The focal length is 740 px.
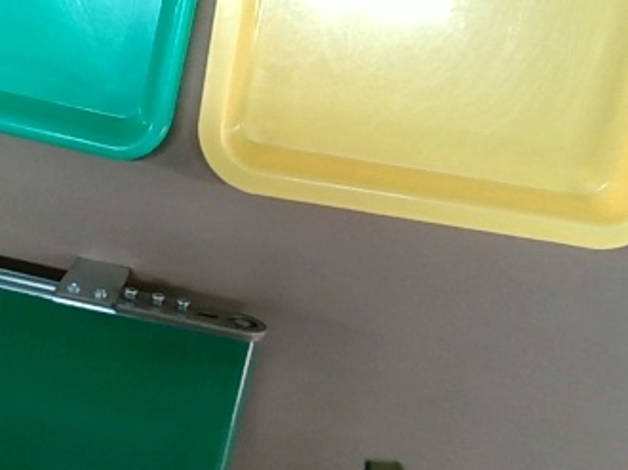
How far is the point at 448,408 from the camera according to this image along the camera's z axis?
0.486m

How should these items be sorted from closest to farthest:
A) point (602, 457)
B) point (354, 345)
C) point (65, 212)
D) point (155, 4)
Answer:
point (155, 4) → point (65, 212) → point (354, 345) → point (602, 457)

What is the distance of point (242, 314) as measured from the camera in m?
0.460

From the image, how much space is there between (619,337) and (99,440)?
31.8cm

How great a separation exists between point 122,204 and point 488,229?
21.3cm

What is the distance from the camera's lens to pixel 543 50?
0.433m

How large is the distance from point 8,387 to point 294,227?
188 mm

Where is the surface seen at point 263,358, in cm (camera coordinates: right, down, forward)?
(-3.3, 7.8, 46.8)

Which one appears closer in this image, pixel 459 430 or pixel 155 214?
pixel 155 214

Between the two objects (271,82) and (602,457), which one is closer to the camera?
(271,82)

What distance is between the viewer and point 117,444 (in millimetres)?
403

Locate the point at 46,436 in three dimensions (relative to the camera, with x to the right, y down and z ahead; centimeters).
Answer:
(-14.9, 11.3, 39.8)

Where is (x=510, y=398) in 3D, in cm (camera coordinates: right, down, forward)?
(12.1, 10.2, 48.7)

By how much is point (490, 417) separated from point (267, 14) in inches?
11.27

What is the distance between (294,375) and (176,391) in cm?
9.7

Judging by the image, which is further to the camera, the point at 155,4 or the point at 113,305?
the point at 155,4

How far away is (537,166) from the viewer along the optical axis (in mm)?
450

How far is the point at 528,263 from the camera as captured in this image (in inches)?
18.31

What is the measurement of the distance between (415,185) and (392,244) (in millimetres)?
42

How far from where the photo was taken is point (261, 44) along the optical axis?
0.418m

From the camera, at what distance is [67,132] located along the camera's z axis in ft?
1.315

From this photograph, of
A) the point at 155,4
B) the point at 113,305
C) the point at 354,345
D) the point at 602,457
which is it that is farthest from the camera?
the point at 602,457

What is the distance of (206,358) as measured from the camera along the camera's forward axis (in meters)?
0.394
